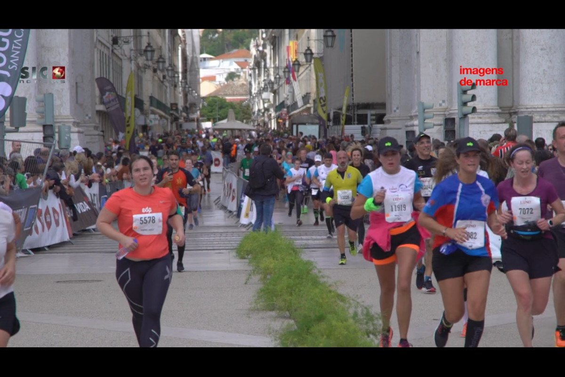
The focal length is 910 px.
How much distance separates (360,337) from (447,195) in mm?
1245

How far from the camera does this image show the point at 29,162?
16750 mm

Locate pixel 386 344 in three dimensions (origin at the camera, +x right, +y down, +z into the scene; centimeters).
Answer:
(86, 129, 751)

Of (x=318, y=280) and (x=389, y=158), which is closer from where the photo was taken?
(x=389, y=158)

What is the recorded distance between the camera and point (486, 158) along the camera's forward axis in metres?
9.15

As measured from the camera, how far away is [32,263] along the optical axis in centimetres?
1472

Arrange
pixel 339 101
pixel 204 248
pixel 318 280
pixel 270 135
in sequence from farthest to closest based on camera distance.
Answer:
1. pixel 270 135
2. pixel 339 101
3. pixel 204 248
4. pixel 318 280

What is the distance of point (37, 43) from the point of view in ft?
85.6

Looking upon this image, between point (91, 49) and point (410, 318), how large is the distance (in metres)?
26.2

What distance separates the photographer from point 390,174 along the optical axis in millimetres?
8016

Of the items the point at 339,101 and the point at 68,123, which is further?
the point at 339,101

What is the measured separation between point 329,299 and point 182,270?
5709mm

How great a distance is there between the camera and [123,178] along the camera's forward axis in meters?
23.0

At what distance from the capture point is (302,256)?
49.4ft

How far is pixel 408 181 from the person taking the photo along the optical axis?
316 inches

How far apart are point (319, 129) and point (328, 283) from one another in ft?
149

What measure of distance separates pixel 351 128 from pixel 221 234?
27.3 meters

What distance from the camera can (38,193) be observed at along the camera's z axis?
15.5 meters

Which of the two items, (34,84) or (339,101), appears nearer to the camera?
(34,84)

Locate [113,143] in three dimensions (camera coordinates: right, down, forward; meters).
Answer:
(-6.75, -1.81, 36.31)

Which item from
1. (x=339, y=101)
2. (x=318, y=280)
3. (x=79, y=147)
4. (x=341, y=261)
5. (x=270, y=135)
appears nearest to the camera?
(x=318, y=280)

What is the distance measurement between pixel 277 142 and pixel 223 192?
17907mm

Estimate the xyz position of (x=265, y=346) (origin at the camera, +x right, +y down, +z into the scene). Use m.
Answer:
(-0.14, 1.36, 7.86)
